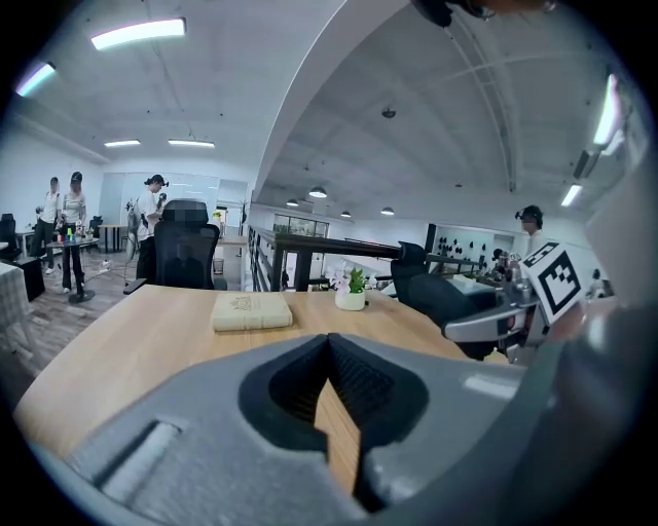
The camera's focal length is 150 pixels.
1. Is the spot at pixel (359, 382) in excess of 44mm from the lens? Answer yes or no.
Yes.
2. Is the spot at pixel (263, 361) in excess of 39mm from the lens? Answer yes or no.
Yes.
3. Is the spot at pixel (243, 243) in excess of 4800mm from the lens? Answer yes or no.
No.
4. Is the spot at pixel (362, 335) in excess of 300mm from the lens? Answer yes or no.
Yes.
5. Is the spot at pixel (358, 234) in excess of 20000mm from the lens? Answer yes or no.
No.
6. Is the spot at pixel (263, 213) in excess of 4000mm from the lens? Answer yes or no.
Yes.
